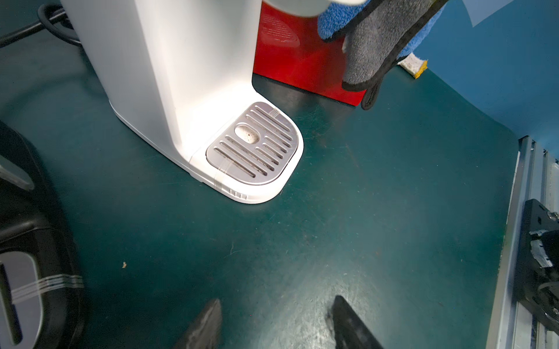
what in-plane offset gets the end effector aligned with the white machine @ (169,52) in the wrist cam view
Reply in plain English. About 6.1 cm left and 9.8 cm up.
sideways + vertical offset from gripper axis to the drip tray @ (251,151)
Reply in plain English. It's 2.4 cm left and 2.5 cm up.
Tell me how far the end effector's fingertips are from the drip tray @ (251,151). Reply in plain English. I'd put it at 12.2 cm.
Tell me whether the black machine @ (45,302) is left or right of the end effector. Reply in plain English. Left, as far as I can tell.
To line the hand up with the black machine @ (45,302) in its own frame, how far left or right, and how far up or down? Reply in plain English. Go 13.7 cm left and 2.5 cm down.
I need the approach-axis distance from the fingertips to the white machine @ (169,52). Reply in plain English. 6.7 cm from the fingertips.
